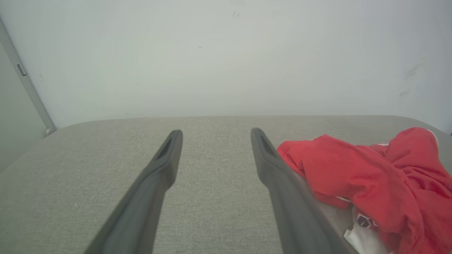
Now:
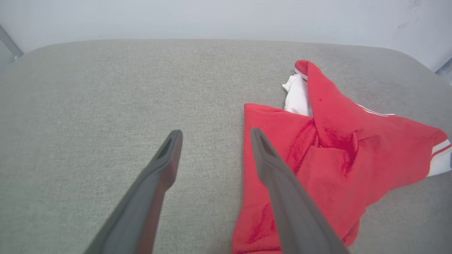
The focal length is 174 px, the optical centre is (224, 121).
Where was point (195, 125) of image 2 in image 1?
[210, 209]
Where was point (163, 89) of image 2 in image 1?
[180, 168]
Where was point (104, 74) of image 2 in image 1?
[126, 151]
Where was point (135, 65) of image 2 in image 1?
[155, 143]
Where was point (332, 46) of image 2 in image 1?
[340, 119]
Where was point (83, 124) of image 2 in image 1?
[97, 206]
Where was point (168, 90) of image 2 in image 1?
[185, 169]
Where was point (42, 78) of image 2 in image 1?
[68, 153]
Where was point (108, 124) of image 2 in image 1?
hidden
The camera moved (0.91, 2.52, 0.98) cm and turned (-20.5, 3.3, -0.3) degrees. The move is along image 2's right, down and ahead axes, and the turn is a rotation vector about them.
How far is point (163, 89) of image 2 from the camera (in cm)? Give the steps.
Same point in image 1: (180, 168)
Lens distortion: small
Without the rotation = (180, 168) rotated by (20.5, -3.3, 0.3) degrees = (171, 105)
Parallax in y = 105 − 89 = 16 px
Pixels from centre = 105 − 121 = -16 px
Depth = (focal length × move down − pixels from centre × move ahead) / parallax = (174 × 2.52 − (-16) × 0.98) / 16 = (438.48 − (-15.68)) / 16 = 454.16 / 16 = 28.4 cm
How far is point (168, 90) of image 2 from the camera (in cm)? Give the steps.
Same point in image 1: (185, 169)
Lens distortion: small
Without the rotation = (185, 169) rotated by (20.5, -3.3, 0.3) degrees = (176, 106)
Parallax in y = 106 − 90 = 16 px
Pixels from centre = 106 − 121 = -15 px
Depth = (focal length × move down − pixels from centre × move ahead) / parallax = (174 × 2.52 − (-15) × 0.98) / 16 = (438.48 − (-14.7)) / 16 = 453.18 / 16 = 28.3 cm
